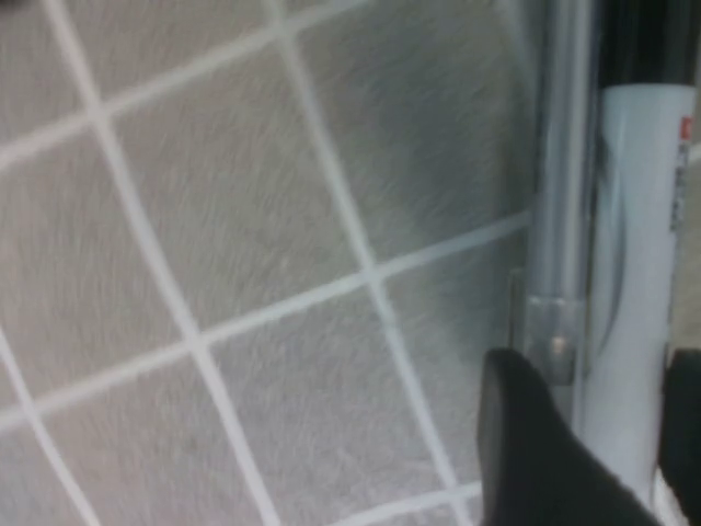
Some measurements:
Q1. Is the spot at (411, 187) in excess of 0.2 m from the lens?
A1. no

Q2. How far away does the spot at (183, 273) sit from the point where this was shot? Answer in metres.
A2. 0.134

Q3. Find the depth of the spot at (297, 146). Answer in metres.
A3. 0.127

Q4. i need the depth for the spot at (122, 206)
Answer in metres.
A4. 0.132

Q5. Looking at this photo, what's the depth of the spot at (203, 376)? Answer in metres.
A5. 0.139

Q6. depth from camera for the spot at (31, 63)
Answer in metres.
A6. 0.128

Q7. What's the depth of the spot at (58, 123) in this frame? Answer in metres.
A7. 0.130

Q8. How long would a straight line from the spot at (31, 63) to the spot at (122, 206) be? Answer in metres.
A8. 0.032

